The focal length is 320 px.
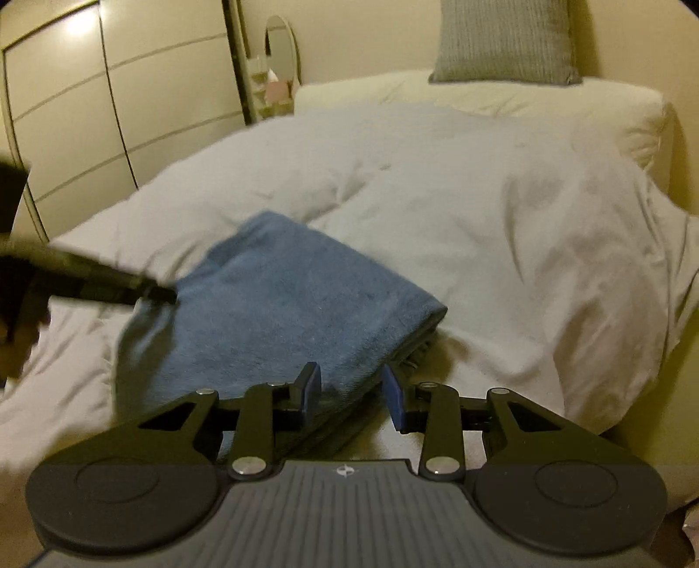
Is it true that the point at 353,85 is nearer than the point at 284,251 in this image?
No

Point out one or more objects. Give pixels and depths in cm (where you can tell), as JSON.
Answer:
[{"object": "cream pillow", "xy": [480, 91], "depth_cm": 56.4}, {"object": "oval mirror", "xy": [282, 45]}, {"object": "wardrobe", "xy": [109, 109], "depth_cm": 137.2}, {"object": "grey cushion", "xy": [506, 39], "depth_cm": 45.1}, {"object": "blue towel", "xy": [284, 306], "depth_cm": 20.9}]

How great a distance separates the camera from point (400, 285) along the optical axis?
0.20m

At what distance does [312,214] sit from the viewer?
45.0 centimetres

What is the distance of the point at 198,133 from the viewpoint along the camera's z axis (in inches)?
68.76

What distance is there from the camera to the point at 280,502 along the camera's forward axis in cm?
4.7

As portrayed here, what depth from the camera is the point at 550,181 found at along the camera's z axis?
0.27 m

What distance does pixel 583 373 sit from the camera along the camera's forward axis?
0.528 ft

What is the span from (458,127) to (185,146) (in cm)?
185.2

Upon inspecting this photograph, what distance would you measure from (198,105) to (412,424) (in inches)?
86.33

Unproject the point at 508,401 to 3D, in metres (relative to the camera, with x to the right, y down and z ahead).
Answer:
(0.046, 0.030, 0.080)

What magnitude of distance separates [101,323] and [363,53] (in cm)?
116.1

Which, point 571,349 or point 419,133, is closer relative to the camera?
point 571,349

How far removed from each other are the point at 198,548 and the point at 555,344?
20.5 centimetres

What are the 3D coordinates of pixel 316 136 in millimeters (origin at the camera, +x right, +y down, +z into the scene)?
(-61, -339, 646)

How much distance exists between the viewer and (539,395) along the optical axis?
0.15 metres

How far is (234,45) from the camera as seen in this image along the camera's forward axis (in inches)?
60.08

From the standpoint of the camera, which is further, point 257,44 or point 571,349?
point 257,44
